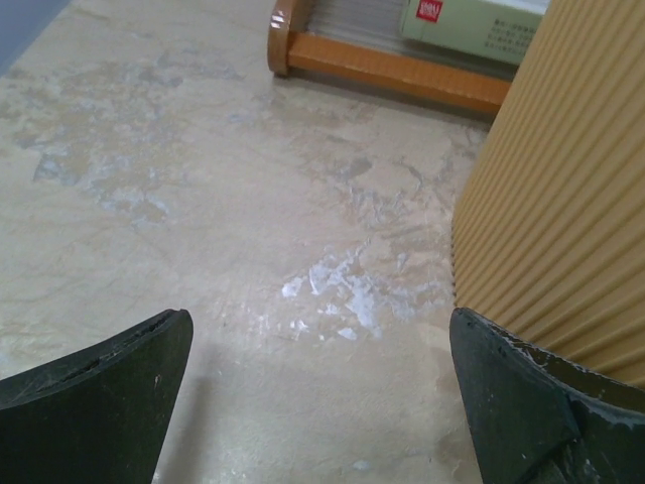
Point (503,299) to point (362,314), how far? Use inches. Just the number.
2.6

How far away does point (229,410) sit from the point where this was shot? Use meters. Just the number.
0.171

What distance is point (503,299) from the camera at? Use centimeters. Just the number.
15.0

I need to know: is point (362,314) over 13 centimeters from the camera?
Yes.

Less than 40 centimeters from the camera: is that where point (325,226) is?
Yes.

